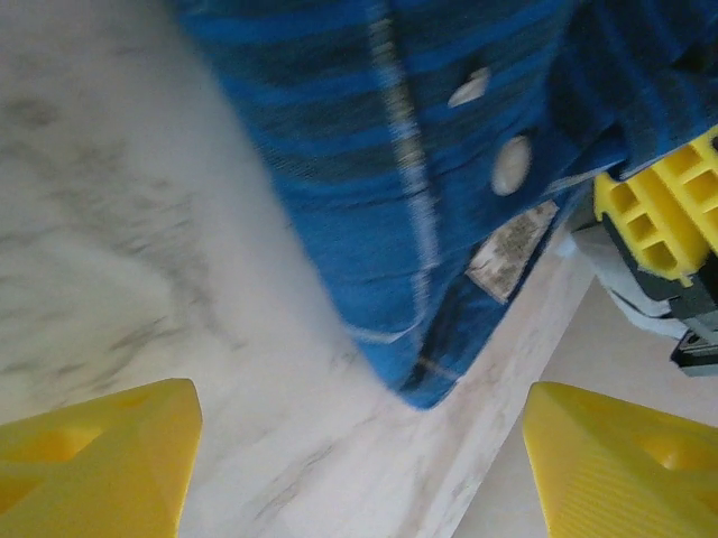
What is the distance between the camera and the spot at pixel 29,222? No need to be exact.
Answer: ~3 inches
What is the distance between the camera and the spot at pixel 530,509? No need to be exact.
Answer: ~25 inches
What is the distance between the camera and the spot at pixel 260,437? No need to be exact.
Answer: ~6 inches
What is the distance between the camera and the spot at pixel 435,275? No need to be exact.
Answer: ~4 inches
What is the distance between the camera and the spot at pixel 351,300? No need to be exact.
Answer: ~4 inches
